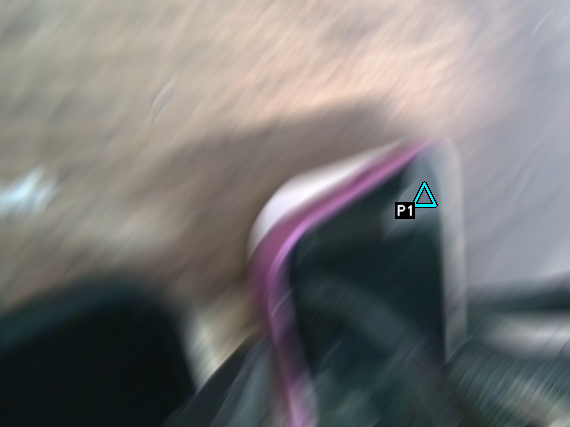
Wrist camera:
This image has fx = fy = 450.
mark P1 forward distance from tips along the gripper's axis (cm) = 4.5
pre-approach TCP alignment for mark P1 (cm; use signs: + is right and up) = (2.6, 2.0)
